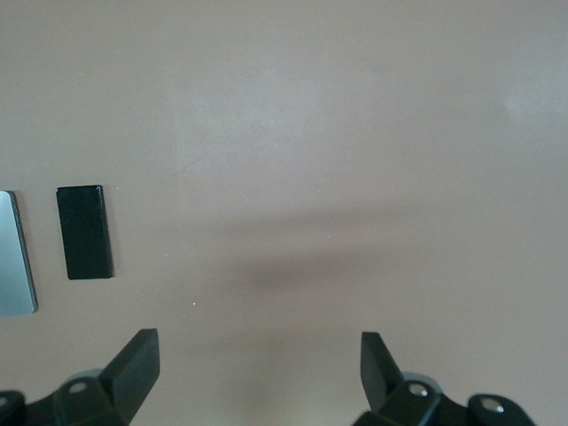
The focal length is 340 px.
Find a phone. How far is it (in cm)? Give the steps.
Location: (80, 203)
Opposite edges: (78, 186), (91, 278)
Span in the image = √((91 − 78)² + (278 − 186)²) = 93 px
True span ≈ 15.5 cm
Distance = focal length × true span / span in the image = 340 × 15.5 / 93 = 56.7 cm
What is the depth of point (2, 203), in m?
0.55
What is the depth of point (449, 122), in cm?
56.0
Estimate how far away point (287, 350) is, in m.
0.61
